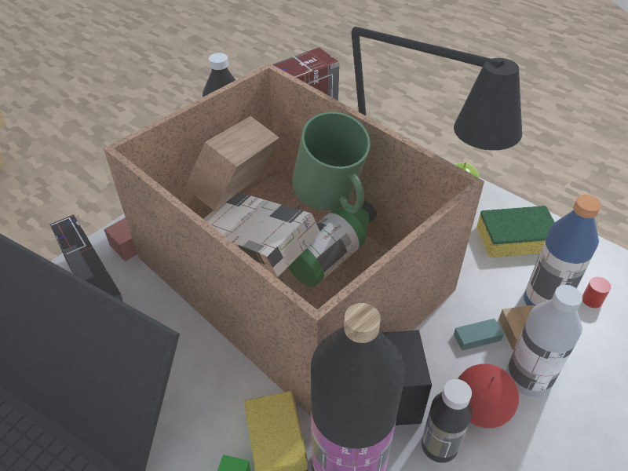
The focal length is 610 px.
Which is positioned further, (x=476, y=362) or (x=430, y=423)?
(x=476, y=362)

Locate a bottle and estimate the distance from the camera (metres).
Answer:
(447, 421), 0.674 metres

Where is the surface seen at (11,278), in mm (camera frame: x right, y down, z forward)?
(-378, 54, 762)

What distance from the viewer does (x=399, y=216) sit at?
91.1 centimetres

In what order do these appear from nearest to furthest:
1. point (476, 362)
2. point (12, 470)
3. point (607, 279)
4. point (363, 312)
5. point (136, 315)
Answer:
point (363, 312) → point (136, 315) → point (12, 470) → point (476, 362) → point (607, 279)

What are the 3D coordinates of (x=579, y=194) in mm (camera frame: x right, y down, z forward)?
(1055, -164, 2419)

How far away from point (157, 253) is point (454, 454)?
488 mm

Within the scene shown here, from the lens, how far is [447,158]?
8.450ft

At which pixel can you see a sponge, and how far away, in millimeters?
(275, 433), 736 millimeters

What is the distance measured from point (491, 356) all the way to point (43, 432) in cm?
59.4

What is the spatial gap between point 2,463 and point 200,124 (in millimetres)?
515

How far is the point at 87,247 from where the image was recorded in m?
0.87

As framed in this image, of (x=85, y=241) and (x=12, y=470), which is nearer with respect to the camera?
(x=12, y=470)

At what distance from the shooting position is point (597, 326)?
88.0 cm

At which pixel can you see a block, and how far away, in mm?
(478, 334), 851 mm

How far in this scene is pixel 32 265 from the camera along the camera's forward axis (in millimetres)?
742

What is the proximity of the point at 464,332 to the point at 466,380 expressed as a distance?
0.11m

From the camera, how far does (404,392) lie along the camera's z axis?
71.4 cm

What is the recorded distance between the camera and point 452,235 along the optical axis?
30.87 inches

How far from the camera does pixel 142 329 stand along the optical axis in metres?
0.68
